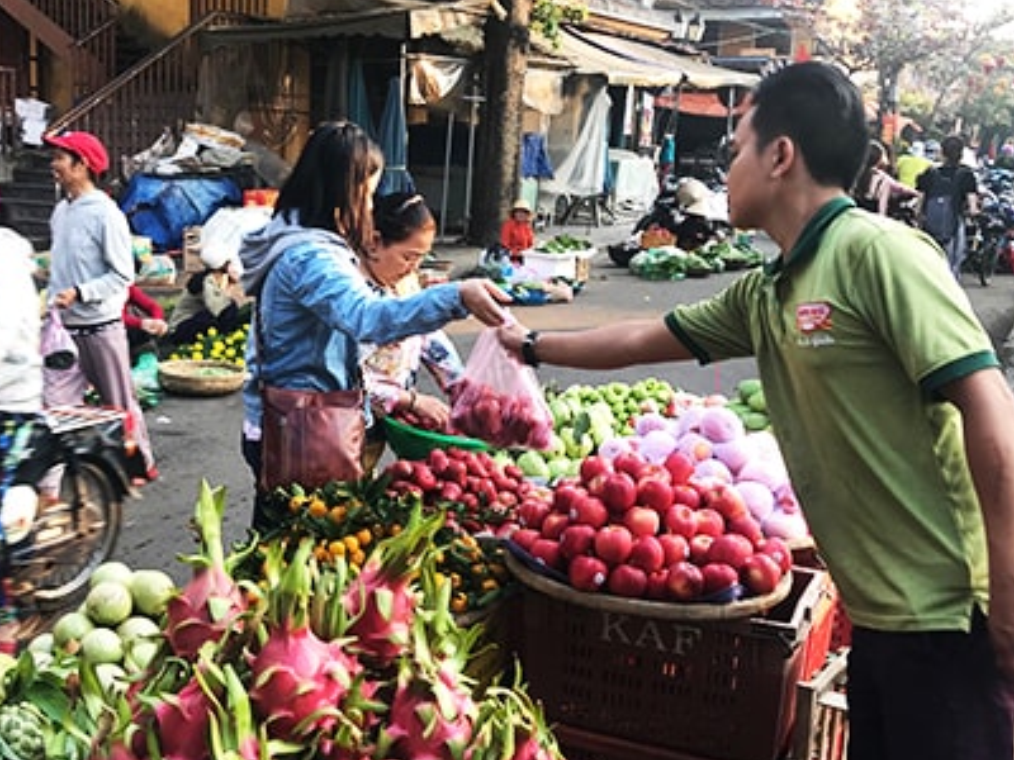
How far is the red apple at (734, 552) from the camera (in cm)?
330.5
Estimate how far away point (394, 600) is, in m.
2.143
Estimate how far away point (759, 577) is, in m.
3.279
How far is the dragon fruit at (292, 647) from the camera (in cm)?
193.7
